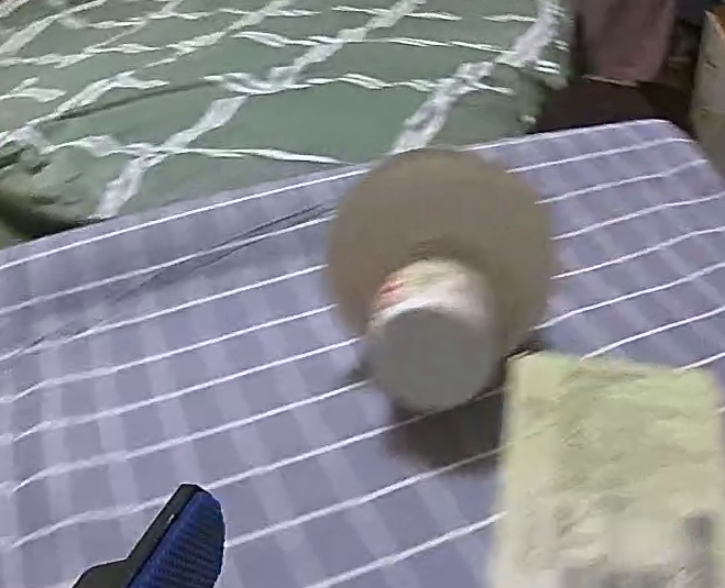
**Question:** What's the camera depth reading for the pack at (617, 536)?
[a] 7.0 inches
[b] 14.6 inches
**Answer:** [a]

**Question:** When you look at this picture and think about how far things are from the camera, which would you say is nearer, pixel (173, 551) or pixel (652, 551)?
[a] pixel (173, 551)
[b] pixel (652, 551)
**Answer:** [a]

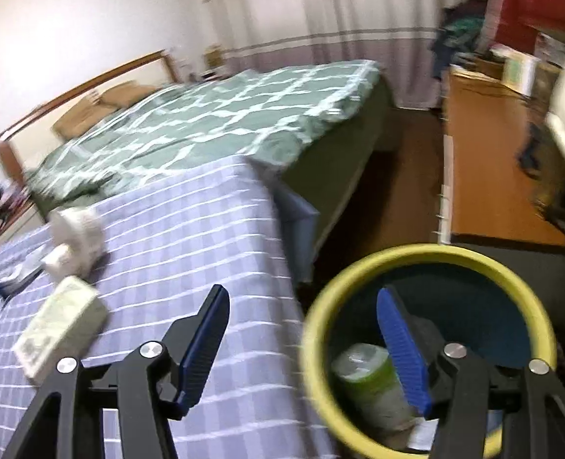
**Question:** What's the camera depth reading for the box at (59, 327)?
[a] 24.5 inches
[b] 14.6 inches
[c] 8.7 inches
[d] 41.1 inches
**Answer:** [c]

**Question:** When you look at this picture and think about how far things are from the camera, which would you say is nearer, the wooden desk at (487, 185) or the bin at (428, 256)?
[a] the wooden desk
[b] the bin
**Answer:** [b]

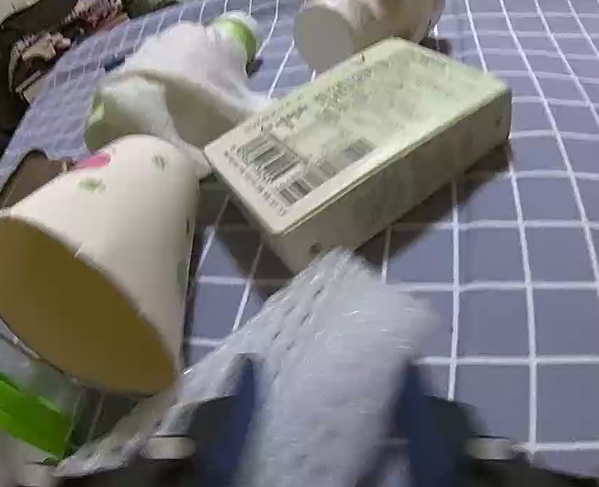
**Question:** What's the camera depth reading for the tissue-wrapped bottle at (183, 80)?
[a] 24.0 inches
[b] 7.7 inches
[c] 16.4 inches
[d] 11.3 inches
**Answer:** [b]

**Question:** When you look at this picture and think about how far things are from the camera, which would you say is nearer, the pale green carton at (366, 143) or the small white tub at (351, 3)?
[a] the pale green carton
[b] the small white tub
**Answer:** [a]

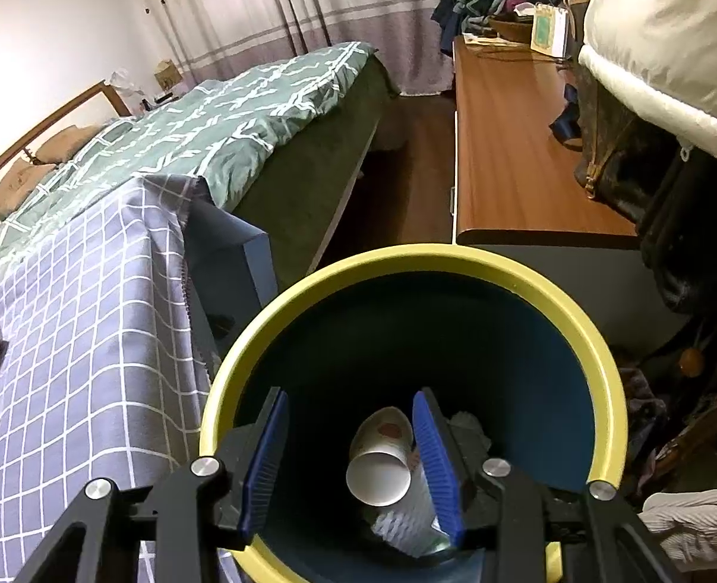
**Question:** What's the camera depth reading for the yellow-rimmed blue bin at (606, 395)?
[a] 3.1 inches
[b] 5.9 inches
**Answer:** [b]

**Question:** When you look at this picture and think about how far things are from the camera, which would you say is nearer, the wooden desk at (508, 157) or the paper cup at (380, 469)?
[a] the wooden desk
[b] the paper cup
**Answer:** [b]

